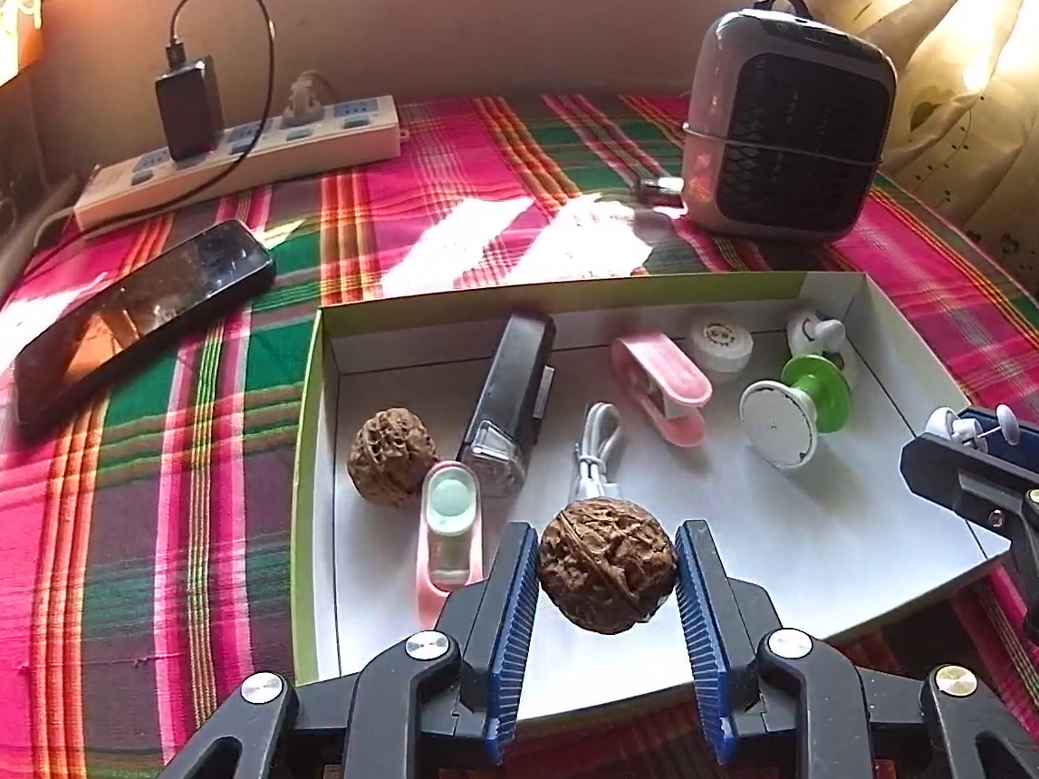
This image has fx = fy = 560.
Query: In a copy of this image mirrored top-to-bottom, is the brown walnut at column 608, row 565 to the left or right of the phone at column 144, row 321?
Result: right
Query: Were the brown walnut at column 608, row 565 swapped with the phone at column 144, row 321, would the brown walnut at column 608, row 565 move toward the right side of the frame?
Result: no
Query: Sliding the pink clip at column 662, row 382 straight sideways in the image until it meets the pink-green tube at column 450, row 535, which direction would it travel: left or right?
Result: left
